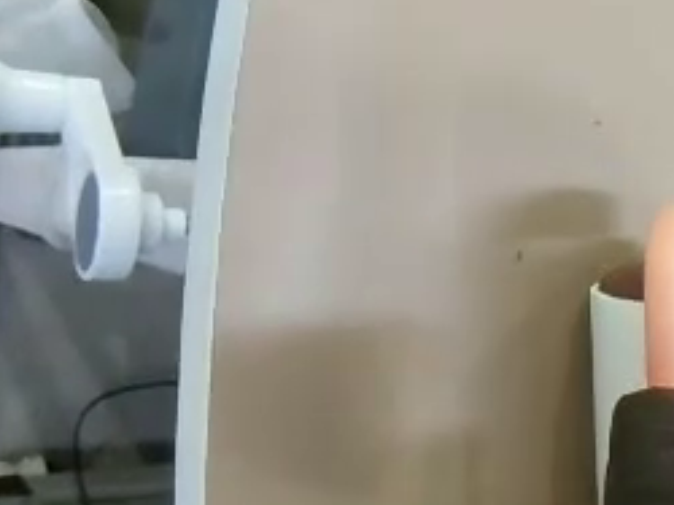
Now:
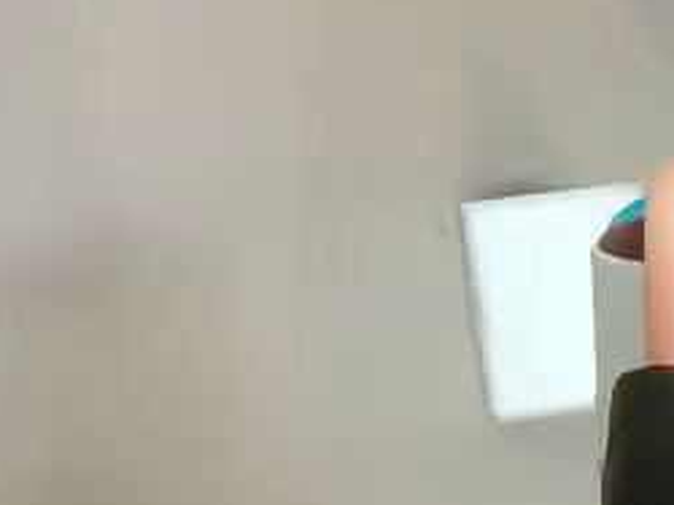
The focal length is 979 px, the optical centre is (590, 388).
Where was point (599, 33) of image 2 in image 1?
out of view
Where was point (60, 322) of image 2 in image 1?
[649, 132]
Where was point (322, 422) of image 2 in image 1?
out of view
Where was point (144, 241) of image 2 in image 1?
out of view
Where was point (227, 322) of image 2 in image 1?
out of view
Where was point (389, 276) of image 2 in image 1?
out of view
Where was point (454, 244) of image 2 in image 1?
out of view
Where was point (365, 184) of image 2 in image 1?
out of view
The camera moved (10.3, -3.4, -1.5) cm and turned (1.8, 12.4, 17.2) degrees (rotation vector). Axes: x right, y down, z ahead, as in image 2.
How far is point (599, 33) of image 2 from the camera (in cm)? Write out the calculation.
In image 1: out of view, so can't triangulate
Estimated depth ≈ 57.4 cm
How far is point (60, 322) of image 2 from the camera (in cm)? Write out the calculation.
In image 1: (649, 132)
Lens distortion: too large to triangulate
Estimated depth ≈ 26.8 cm
